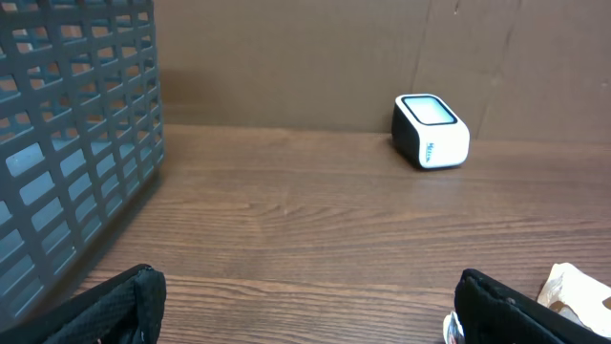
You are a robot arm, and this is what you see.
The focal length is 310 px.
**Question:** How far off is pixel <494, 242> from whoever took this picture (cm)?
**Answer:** 35.2

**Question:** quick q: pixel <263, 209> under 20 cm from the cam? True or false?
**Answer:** False

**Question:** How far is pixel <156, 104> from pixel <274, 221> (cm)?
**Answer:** 21.0

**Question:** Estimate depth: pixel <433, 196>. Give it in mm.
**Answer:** 428

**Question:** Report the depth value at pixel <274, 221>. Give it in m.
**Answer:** 0.375

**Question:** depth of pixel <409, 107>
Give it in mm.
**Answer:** 507

